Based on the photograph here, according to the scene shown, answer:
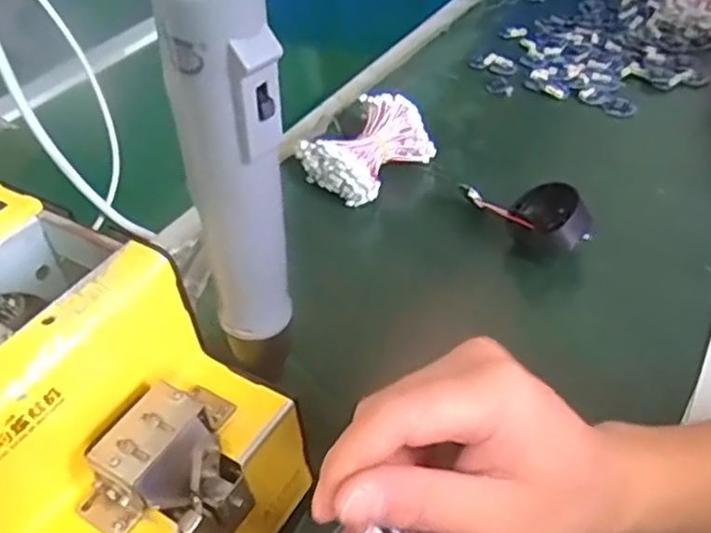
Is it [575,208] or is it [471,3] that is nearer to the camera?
[575,208]

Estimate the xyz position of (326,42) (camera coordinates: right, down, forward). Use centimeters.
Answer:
(-4.7, -35.8, 111.4)

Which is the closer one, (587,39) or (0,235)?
(0,235)

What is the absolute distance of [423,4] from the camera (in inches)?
39.88

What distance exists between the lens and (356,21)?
107.8cm

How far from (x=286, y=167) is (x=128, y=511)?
0.351 metres

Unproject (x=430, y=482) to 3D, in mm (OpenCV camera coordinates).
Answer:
(25, 72, 229)

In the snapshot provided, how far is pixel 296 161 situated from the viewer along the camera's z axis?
57.0 centimetres

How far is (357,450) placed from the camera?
22.7 cm

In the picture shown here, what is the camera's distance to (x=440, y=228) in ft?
1.802

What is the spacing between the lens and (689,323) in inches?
18.58

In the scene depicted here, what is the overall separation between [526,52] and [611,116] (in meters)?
0.143

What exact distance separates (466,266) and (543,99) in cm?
23.5

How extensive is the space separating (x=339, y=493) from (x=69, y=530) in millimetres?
122

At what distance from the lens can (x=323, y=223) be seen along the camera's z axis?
563 millimetres

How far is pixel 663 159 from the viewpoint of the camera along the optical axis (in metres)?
0.581

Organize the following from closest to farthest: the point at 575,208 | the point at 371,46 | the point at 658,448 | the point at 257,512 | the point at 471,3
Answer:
the point at 658,448 < the point at 257,512 < the point at 575,208 < the point at 471,3 < the point at 371,46

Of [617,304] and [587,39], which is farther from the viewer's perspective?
[587,39]

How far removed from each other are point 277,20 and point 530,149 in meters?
0.633

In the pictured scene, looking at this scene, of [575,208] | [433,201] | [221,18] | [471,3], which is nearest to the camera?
[221,18]

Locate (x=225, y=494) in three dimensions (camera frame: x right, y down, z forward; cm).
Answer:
(-5.6, 9.8, 29.4)

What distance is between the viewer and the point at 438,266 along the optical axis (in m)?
0.541

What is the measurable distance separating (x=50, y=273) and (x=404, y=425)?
8.37 inches
